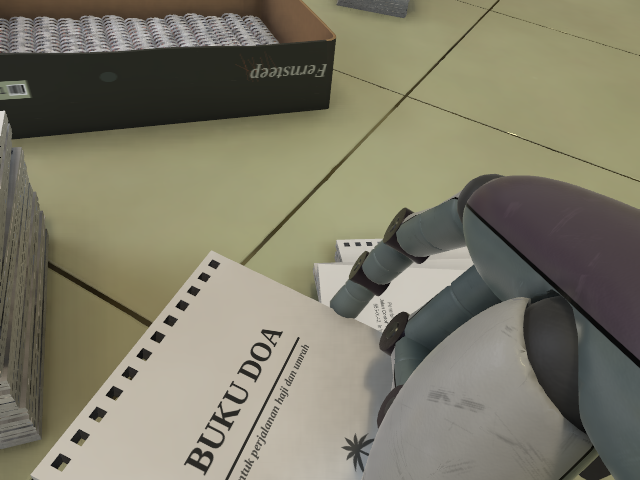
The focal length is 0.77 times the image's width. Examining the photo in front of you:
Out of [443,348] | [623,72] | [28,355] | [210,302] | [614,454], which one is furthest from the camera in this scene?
[623,72]

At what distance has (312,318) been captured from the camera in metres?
0.21

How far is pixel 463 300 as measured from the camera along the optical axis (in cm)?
14.9

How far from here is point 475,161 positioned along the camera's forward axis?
1.607 ft

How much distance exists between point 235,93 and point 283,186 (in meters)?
0.12

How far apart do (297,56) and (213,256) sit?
30.9cm

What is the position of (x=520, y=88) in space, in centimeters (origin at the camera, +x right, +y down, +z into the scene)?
(25.4, -19.2, 62.9)

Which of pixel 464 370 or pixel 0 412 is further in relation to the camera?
pixel 0 412

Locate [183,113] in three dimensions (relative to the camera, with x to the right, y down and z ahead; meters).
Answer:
(-0.127, -0.118, 0.463)

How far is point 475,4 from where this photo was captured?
855 millimetres

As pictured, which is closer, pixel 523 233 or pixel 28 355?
pixel 523 233

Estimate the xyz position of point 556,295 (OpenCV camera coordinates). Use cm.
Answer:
(4.2, 1.0, 8.7)

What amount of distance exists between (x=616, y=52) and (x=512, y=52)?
19.5 centimetres

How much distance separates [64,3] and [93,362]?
465mm

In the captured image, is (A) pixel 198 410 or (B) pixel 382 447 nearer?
(B) pixel 382 447

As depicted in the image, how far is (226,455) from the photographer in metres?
0.17

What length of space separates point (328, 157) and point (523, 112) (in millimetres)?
270

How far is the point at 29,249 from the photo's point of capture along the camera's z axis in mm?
284

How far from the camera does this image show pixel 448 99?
1.902ft

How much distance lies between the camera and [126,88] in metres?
0.42

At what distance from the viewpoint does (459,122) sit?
1.781 ft

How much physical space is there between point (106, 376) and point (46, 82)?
255 millimetres

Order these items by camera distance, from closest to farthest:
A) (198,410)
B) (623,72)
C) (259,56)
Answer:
(198,410)
(259,56)
(623,72)
